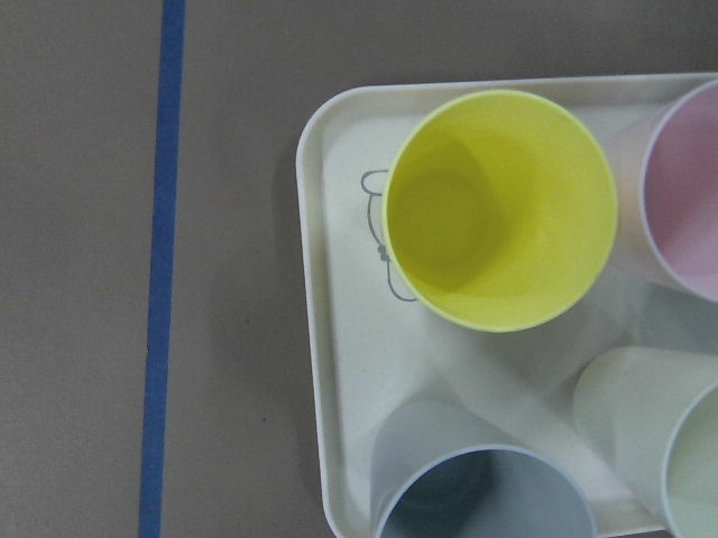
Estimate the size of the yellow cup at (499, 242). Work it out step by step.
True span ≈ 7.6 cm
Edge pixels: (499, 91), (499, 332)
Span in pixels = 332 - 91 = 241 px
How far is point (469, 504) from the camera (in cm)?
24.3
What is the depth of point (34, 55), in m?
0.227
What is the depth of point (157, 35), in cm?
23.1
